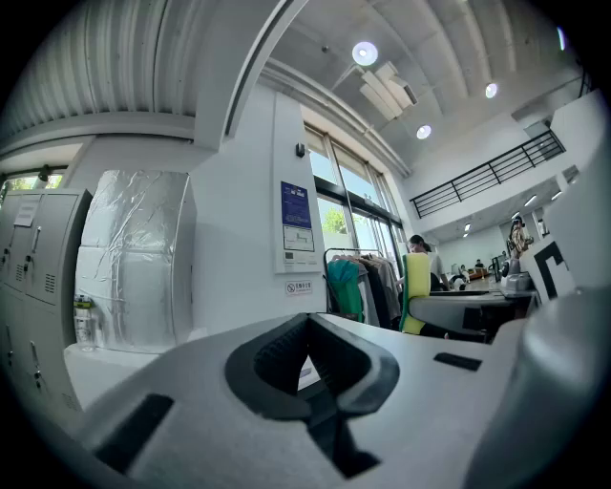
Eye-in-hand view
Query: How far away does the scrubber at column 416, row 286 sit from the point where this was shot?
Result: 0.4 ft
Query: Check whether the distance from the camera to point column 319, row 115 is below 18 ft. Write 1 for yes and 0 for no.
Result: 1
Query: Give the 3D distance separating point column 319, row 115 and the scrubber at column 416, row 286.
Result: 11.6 ft
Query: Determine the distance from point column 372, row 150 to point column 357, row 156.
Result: 1.6 ft
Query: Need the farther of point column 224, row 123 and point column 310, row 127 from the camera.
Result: point column 310, row 127
